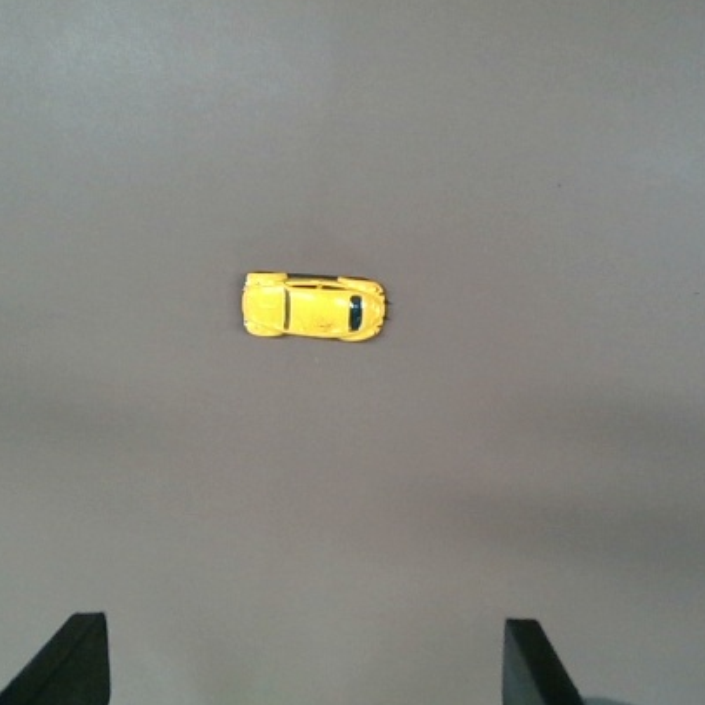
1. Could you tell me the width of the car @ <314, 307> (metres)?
0.044 metres
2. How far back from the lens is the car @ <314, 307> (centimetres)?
48.3 centimetres
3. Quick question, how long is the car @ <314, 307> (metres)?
0.107 metres
